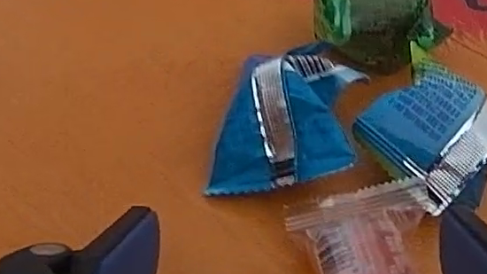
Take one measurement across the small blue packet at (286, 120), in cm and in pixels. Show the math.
Real span ≈ 4.1 cm
Opposite edges: (278, 187), (295, 49)
Span in pixels = √((295 − 278)² + (187 − 49)²) = 139 px
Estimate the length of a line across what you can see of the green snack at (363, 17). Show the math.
Real span ≈ 4.6 cm
Opposite edges: (315, 4), (441, 40)
Span in pixels = √((441 − 315)² + (40 − 4)²) = 131 px
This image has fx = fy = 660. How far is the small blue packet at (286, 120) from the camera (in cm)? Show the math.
Distance = focal length × real span ÷ span in pixels = 660 × 4.1 ÷ 139 = 19.5 cm
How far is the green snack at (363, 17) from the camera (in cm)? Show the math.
Distance = focal length × real span ÷ span in pixels = 660 × 4.6 ÷ 131 = 23.2 cm
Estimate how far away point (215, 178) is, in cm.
19.0
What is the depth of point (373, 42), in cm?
22.4
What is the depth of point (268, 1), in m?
0.270
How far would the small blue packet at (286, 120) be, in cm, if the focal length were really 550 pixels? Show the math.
Distance = focal length × real span ÷ span in pixels = 550 × 4.1 ÷ 139 = 16.2 cm
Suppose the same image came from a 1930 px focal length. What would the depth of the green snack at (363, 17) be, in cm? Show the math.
Distance = focal length × real span ÷ span in pixels = 1930 × 4.6 ÷ 131 = 67.8 cm
